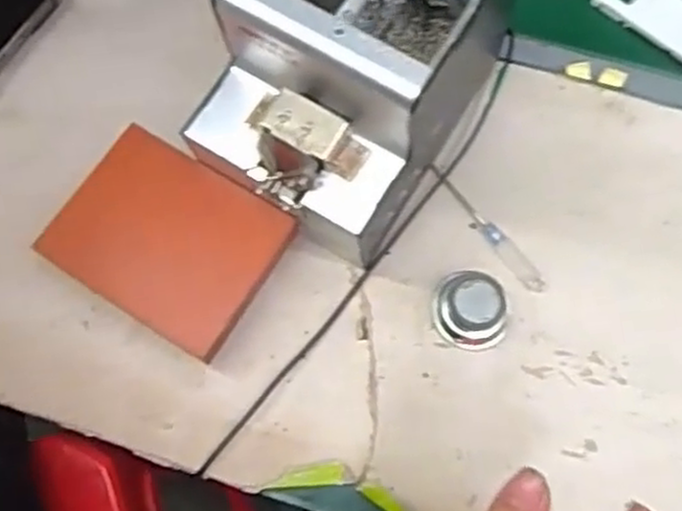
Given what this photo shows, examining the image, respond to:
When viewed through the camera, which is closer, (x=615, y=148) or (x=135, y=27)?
(x=615, y=148)

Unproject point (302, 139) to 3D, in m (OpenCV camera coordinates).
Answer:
(-0.021, -0.064, 0.410)

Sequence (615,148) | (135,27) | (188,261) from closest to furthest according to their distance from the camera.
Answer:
(188,261)
(615,148)
(135,27)

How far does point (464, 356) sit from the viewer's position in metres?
0.477

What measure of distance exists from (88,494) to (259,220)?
0.346m

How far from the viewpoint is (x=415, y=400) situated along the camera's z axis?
469 mm

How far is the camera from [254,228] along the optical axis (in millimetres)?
460

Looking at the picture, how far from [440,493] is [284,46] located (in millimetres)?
269

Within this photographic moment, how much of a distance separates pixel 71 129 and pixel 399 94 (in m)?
0.281

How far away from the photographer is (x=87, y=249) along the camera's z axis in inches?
18.53

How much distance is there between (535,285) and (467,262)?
0.151ft

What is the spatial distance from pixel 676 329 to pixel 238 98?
307mm

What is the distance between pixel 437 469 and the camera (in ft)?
1.481

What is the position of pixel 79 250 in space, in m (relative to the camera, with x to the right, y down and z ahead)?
(-0.162, -0.004, 0.472)

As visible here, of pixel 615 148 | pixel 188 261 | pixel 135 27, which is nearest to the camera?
pixel 188 261

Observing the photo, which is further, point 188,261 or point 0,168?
point 0,168

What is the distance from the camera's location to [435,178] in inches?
19.80

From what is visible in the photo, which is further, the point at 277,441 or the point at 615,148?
the point at 615,148

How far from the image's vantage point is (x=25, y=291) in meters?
0.510

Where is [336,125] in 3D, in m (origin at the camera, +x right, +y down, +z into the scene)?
(-0.002, -0.071, 0.408)

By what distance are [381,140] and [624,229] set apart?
0.609 ft

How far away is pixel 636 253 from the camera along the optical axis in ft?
1.614

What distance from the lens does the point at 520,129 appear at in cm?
51.4
